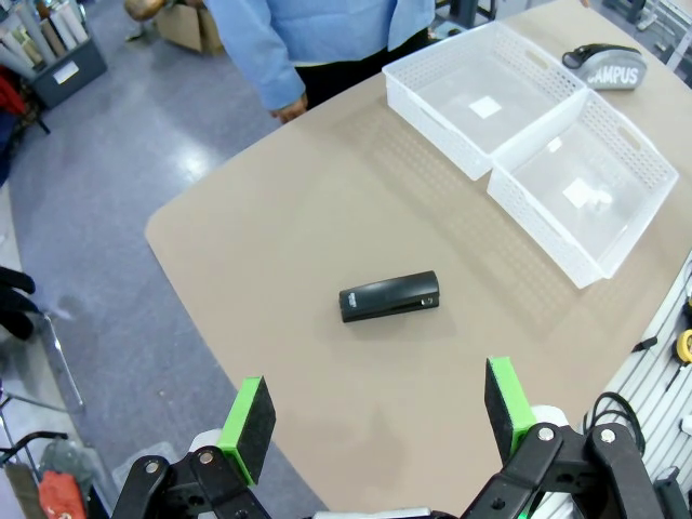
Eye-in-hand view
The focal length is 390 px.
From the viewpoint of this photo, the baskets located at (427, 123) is 21.2 in away.
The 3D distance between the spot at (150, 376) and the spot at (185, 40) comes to 76.6 in.
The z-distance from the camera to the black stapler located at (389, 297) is 17.2 in.
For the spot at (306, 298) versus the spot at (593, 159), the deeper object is the spot at (593, 159).
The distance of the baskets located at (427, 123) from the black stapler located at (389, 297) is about 10.7 in.
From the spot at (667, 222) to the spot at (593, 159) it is 7.0 in.
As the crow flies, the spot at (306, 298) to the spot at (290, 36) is 18.8 in.
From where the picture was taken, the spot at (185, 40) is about 78.5 in away.
